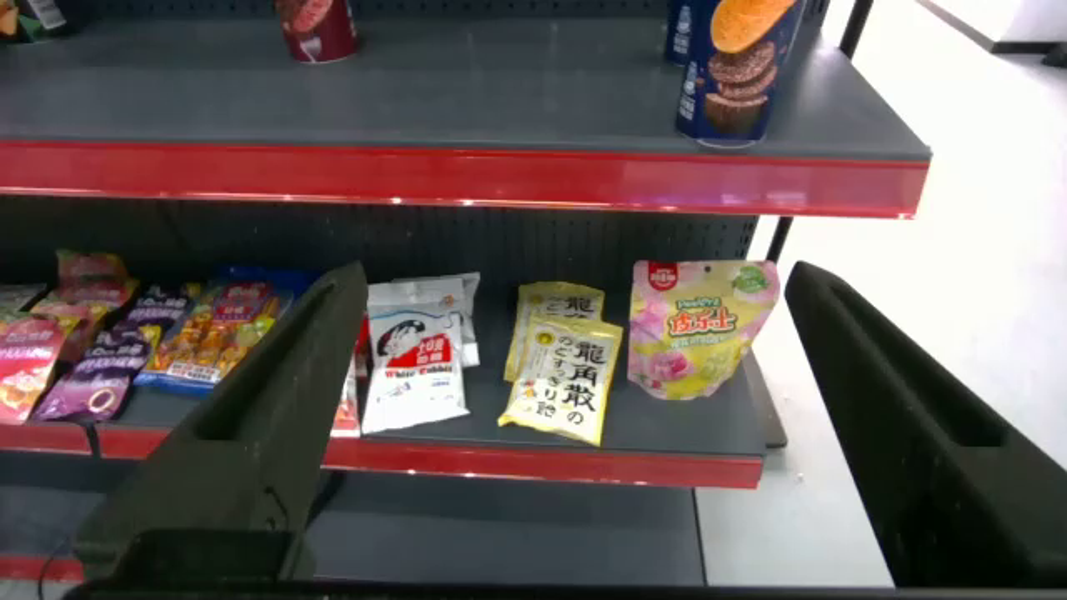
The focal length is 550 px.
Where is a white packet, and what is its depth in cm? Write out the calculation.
Location: (412, 309)
Edge pixels: (374, 357), (461, 353)
Size in the image = sqrt((461 - 374)**2 + (357 - 353)**2) = 87 px
Physical size ~ 11.5 cm
Distance = focal length * physical size / size in the image = 550 * 11.5 / 87 = 72.7 cm
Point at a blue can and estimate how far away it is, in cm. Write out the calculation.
Location: (742, 27)
Edge pixels: (687, 63), (781, 76)
Size in the image = sqrt((781 - 687)**2 + (76 - 63)**2) = 95 px
Physical size ~ 5.9 cm
Distance = focal length * physical size / size in the image = 550 * 5.9 / 95 = 34.2 cm
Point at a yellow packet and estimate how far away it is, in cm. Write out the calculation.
Location: (557, 402)
Edge pixels: (521, 367), (609, 386)
Size in the image = sqrt((609 - 521)**2 + (386 - 367)**2) = 90 px
Physical size ~ 11.9 cm
Distance = focal length * physical size / size in the image = 550 * 11.9 / 90 = 72.7 cm
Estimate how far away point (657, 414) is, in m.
0.724
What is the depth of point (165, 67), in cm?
52.2
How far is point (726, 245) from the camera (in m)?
0.821
